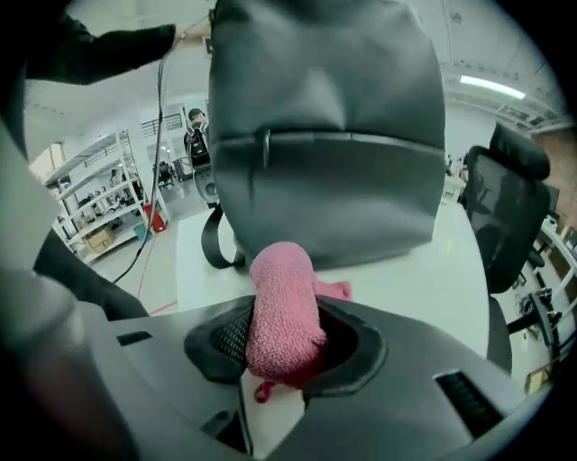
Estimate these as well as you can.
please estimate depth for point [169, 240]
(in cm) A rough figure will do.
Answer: Looks like 177 centimetres.
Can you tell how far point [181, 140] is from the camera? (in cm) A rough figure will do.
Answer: Point [181, 140] sits about 516 centimetres away.
